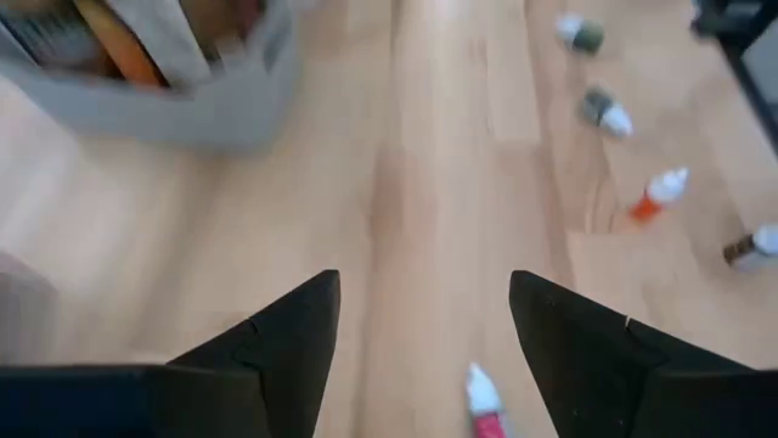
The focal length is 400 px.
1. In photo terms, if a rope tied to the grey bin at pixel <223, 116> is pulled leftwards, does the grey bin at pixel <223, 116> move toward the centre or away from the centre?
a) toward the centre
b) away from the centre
b
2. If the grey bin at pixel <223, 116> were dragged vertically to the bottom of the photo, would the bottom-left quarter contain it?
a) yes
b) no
a
